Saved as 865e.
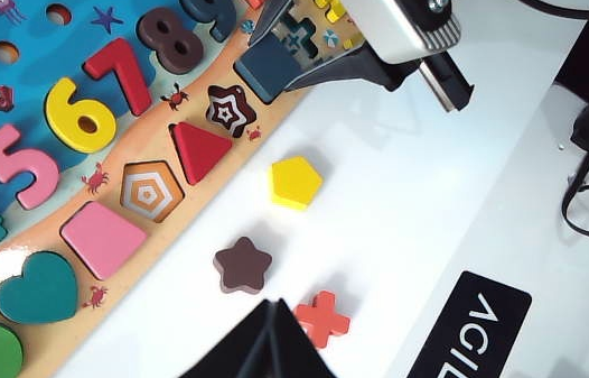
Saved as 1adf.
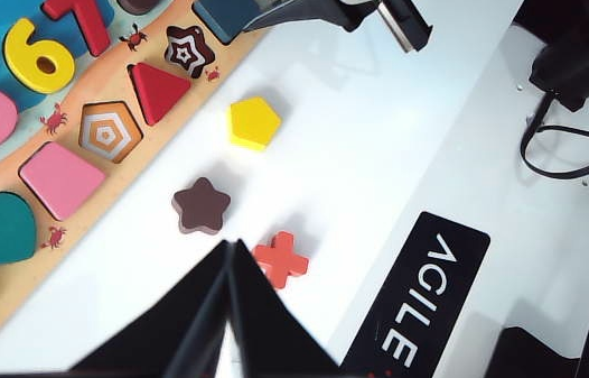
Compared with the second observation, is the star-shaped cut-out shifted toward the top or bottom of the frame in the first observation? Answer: bottom
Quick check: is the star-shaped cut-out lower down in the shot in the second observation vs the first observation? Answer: no
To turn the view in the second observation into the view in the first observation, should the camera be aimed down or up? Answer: up
